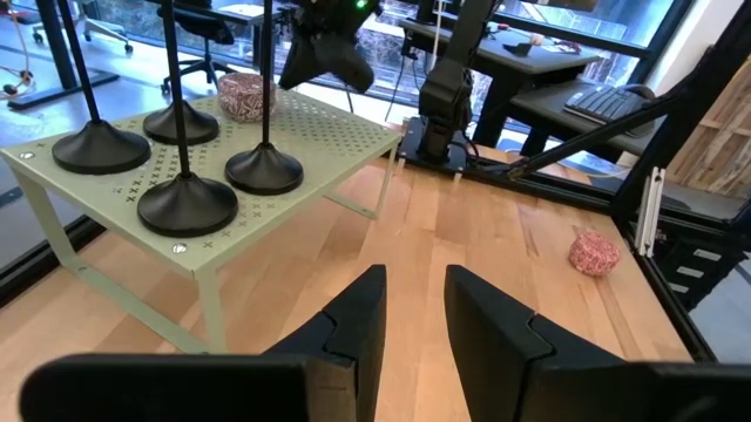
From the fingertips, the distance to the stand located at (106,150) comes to 0.31 meters.
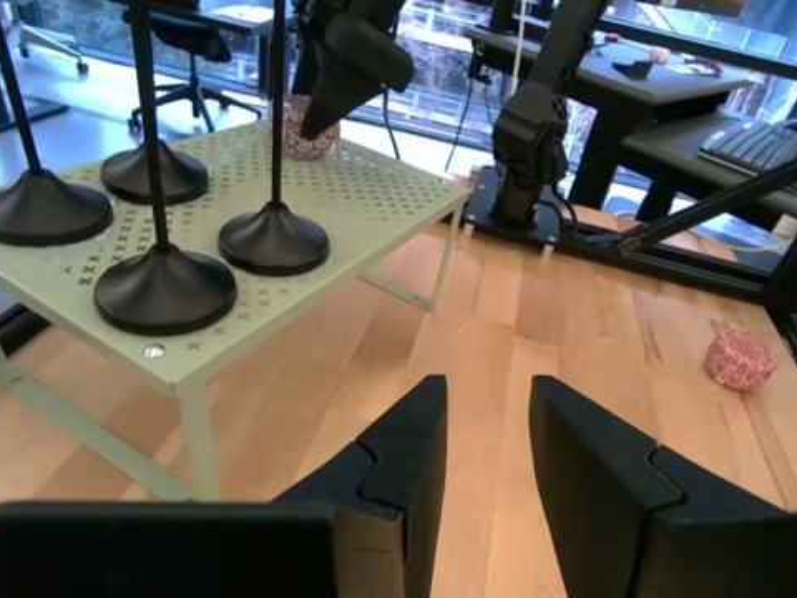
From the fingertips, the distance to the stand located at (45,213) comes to 0.32 meters.
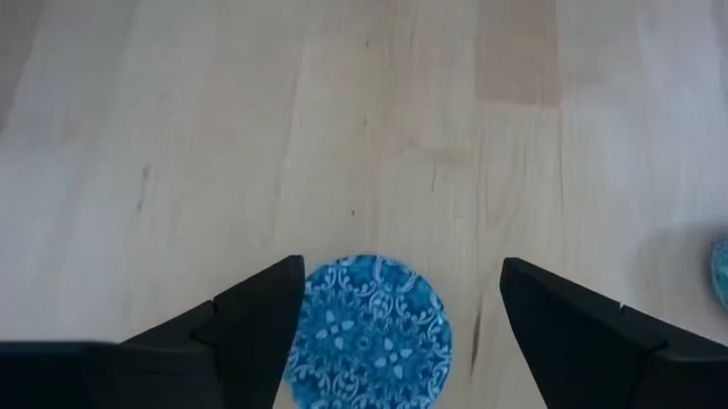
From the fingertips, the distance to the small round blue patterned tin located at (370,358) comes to 0.04 meters.
